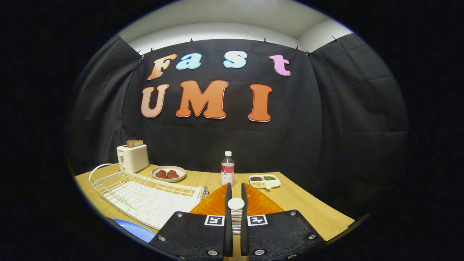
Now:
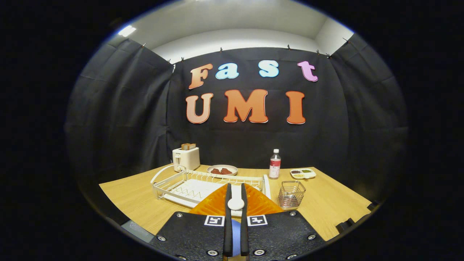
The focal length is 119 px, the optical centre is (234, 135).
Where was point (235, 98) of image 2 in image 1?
[190, 89]
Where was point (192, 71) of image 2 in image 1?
[155, 61]
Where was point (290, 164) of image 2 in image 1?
[249, 168]
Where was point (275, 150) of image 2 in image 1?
[227, 153]
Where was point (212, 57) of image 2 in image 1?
[180, 47]
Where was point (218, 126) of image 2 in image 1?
[170, 121]
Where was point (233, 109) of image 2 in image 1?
[187, 102]
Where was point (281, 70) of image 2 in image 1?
[248, 61]
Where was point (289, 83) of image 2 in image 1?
[256, 75]
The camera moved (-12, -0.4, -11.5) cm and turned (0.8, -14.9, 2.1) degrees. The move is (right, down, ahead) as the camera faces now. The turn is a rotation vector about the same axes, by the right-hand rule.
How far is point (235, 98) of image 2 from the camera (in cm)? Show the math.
Match in image 1: (190, 89)
Lens distortion: too large to triangulate
Depth ≈ 89.7 cm
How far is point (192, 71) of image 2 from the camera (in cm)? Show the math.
Match in image 1: (155, 61)
Lens distortion: too large to triangulate
Depth ≈ 100.8 cm
